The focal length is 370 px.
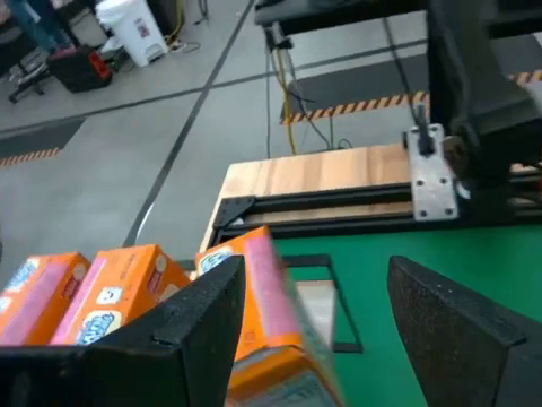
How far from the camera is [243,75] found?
2836 millimetres

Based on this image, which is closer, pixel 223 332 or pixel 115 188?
pixel 223 332

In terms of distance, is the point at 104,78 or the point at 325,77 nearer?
the point at 325,77

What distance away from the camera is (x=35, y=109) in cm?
379.0

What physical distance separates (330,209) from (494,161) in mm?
231

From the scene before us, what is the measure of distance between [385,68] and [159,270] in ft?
7.925

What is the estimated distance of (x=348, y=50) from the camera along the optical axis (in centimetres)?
261.0

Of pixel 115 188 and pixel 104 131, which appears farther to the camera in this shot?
pixel 104 131

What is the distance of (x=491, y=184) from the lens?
0.404m

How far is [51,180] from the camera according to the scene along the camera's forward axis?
269.3 cm

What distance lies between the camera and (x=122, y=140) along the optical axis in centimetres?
273.9

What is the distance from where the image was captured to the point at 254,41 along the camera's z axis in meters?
3.187

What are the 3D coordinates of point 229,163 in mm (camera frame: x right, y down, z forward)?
(-237, -232, 2140)

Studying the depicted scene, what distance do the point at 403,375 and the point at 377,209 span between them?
8.71 inches

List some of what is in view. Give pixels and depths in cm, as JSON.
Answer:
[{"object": "orange boxes", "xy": [89, 300], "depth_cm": 19.5}]

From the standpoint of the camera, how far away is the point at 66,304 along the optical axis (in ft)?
0.718

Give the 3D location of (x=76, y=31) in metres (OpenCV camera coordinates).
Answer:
(-2.141, -1.896, 4.087)

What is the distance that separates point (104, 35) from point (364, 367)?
4271 mm
